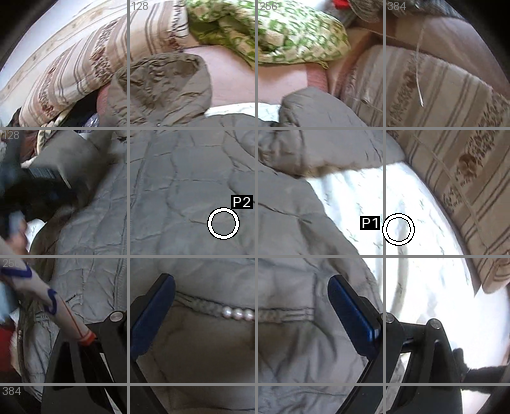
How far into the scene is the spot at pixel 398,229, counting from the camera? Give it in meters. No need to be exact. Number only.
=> 0.25
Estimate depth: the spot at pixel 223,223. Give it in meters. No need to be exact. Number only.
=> 0.22
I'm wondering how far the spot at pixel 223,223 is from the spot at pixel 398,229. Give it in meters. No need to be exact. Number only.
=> 0.27
